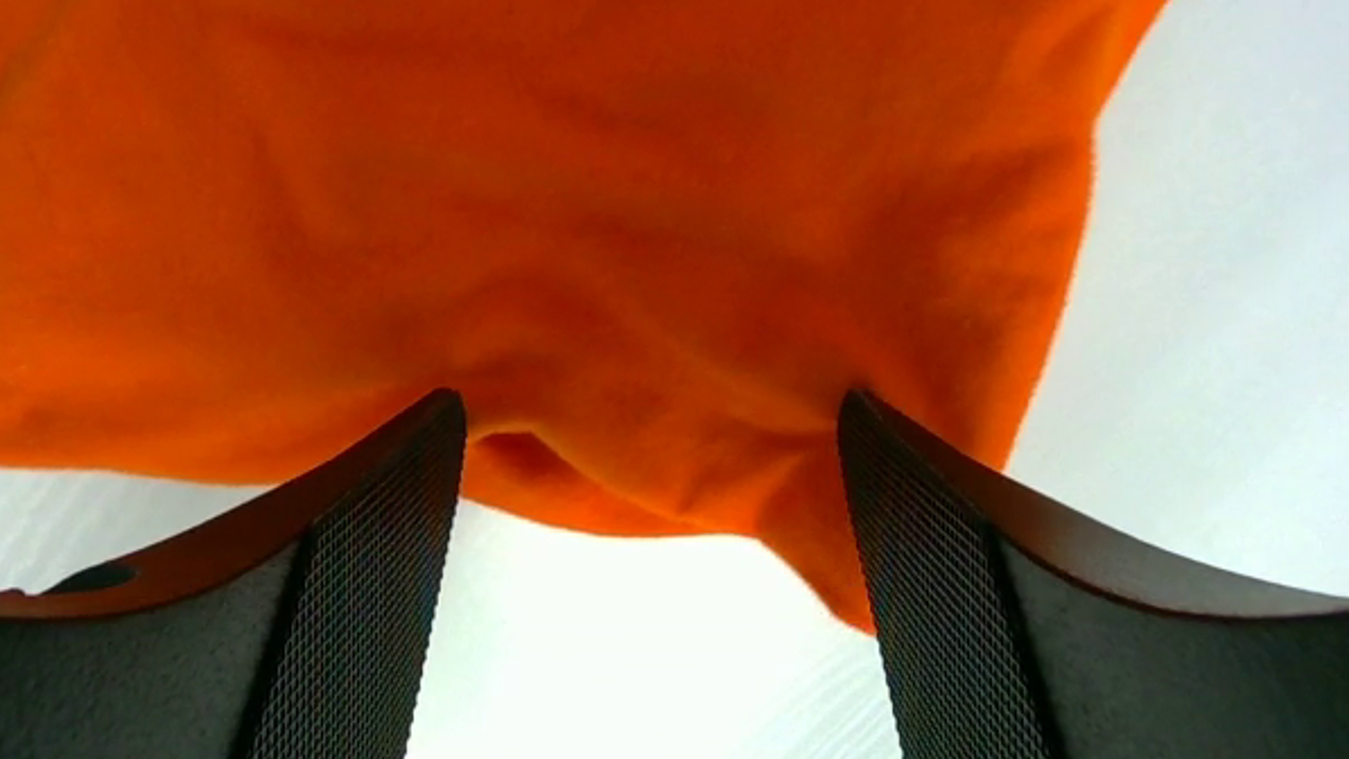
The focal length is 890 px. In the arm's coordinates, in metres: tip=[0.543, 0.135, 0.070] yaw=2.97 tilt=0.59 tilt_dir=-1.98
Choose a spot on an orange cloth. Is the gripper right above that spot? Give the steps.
Orange cloth: at (645, 105)
Spot straight below the gripper: (646, 404)
Offset right in the picture ≈ 0.001 m
Offset up in the picture ≈ 0.050 m
Picture right, in the arm's axes = (cos(yaw), sin(yaw)) = (cos(2.97), sin(2.97)) = (-0.985, 0.171)
Picture up, in the arm's axes = (-sin(yaw), cos(yaw)) = (-0.171, -0.985)
Move = offset right × picture right + offset up × picture up = 0.001 × (-0.985, 0.171) + 0.050 × (-0.171, -0.985) = (-0.010, -0.049) m
New position = tip + move = (0.543, 0.135) + (-0.010, -0.049) = (0.533, 0.086) m
Distance to move = √((-0.010)² + (-0.049)²) = 0.050 m
Lined up (within 0.02 m)? 0.050 ≥ 0.02, so no
